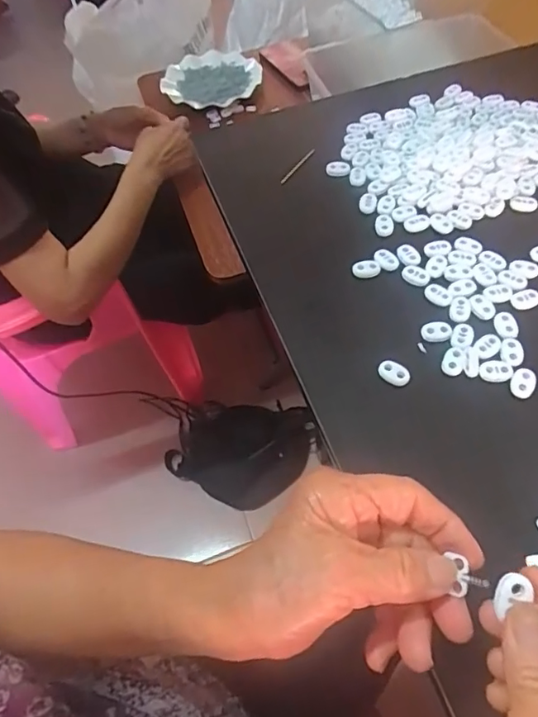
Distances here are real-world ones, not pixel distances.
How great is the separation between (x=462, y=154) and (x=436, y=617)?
394 millimetres

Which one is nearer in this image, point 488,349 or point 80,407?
point 488,349

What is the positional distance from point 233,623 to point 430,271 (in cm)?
29.7

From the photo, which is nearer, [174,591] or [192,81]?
[174,591]

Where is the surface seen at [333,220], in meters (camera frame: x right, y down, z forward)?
(0.059, -0.125, 0.456)

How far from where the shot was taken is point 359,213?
449 mm

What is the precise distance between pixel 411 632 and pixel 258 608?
2.96 inches

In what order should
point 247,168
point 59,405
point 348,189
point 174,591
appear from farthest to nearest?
point 59,405 > point 247,168 > point 348,189 > point 174,591

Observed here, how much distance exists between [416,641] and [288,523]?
0.080m

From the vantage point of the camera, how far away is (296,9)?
1246 millimetres

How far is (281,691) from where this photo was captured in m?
0.551

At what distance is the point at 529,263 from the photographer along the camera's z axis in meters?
0.398

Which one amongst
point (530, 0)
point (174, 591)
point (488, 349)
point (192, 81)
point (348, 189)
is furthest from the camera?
point (192, 81)

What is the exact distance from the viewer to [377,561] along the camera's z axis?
22.0 centimetres

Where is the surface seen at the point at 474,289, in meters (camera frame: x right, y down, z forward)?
(0.161, -0.054, 0.389)

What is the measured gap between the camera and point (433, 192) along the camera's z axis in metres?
0.441

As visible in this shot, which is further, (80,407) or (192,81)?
(80,407)

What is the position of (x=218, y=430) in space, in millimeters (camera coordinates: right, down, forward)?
(-114, 164, 1149)

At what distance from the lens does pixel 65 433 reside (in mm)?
1143

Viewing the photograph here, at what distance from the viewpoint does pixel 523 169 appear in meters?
0.452

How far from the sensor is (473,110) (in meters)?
0.511

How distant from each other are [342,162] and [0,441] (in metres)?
2.146

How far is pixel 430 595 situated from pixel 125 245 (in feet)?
2.030
